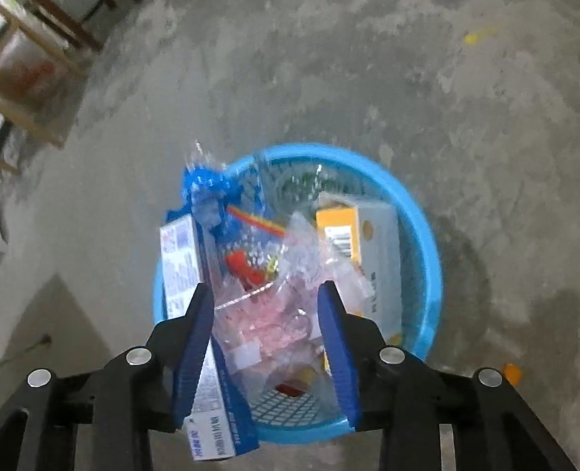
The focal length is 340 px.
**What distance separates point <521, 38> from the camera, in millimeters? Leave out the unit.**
468

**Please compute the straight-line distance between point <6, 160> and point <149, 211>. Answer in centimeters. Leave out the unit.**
116.9

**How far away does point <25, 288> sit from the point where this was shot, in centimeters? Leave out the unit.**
75.2

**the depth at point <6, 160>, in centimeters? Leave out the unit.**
110.6

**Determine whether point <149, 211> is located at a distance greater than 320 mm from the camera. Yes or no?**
yes

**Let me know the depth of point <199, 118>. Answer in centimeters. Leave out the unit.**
67.3

